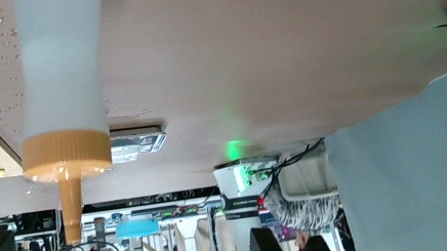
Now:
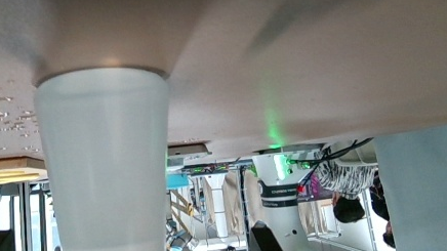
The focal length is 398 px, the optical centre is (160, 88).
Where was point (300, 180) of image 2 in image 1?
[260, 192]
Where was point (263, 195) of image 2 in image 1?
[227, 209]
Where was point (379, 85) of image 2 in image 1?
[275, 4]
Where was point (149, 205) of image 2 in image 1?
[85, 20]
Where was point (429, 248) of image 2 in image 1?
out of view
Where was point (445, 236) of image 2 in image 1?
[404, 250]
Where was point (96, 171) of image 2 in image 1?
out of view
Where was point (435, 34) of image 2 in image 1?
out of view
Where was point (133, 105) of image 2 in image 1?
out of view
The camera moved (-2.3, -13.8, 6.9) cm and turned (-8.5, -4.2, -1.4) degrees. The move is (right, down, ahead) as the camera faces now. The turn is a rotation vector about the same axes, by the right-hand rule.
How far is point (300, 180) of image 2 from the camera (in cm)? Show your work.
Same point in image 1: (260, 192)
Lens distortion: small
With the camera's turn undone = (260, 192) rotated by (8.5, 4.2, 1.4) degrees = (287, 135)
Disparity in y = 135 − 180 = -45 px
Pixels from centre = 135 − 88 = 47 px
Depth = (focal length × move down − pixels from centre × move ahead) / disparity = (398 × (-13.8) − 47 × 6.9) / (-45) = (-5492.4 − 324.3) / (-45) = -5816.7 / (-45) = 129.3 cm
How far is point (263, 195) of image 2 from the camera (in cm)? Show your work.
Same point in image 1: (227, 209)
Lens distortion: small
With the camera's turn undone = (227, 209) rotated by (8.5, 4.2, 1.4) degrees = (252, 150)
Disparity in y = 150 − 195 = -45 px
Pixels from centre = 150 − 88 = 62 px
Depth = (focal length × move down − pixels from centre × move ahead) / disparity = (398 × (-13.8) − 62 × 6.9) / (-45) = (-5492.4 − 427.8) / (-45) = -5920.2 / (-45) = 131.6 cm
